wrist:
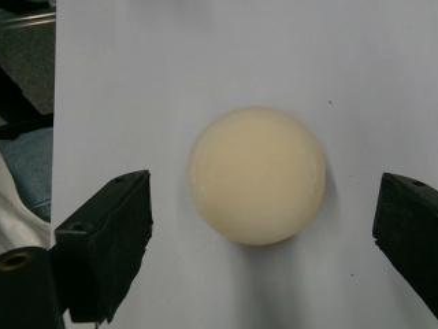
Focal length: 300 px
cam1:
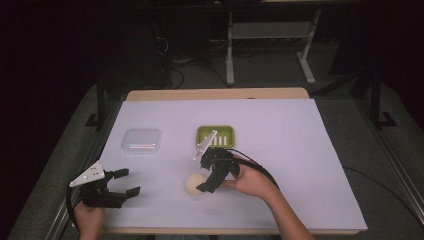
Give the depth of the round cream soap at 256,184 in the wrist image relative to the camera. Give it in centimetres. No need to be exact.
13
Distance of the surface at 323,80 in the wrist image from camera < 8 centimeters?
no
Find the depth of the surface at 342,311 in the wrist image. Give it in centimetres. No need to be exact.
14
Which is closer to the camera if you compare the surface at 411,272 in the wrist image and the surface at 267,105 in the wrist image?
surface at 411,272 in the wrist image
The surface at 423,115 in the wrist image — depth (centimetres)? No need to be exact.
17
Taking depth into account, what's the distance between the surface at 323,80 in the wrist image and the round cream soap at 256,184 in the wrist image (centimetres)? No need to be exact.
9
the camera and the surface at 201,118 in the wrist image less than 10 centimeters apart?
no
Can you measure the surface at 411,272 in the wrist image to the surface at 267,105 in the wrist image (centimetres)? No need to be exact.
13
